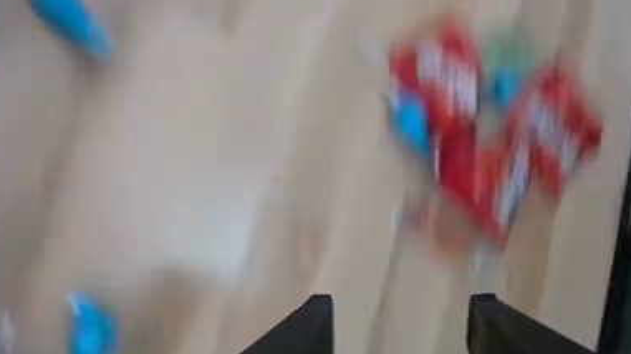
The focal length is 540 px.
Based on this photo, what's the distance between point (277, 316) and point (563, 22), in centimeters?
The distance is about 30.7 centimeters.
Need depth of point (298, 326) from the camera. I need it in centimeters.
8.7 centimeters, roughly.
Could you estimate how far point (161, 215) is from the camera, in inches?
That's 11.1 inches.
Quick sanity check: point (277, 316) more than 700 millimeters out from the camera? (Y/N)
N.
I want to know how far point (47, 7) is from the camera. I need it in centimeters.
The camera is 26.7 centimeters from point (47, 7).
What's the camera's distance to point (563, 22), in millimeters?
Depth: 405 millimeters.
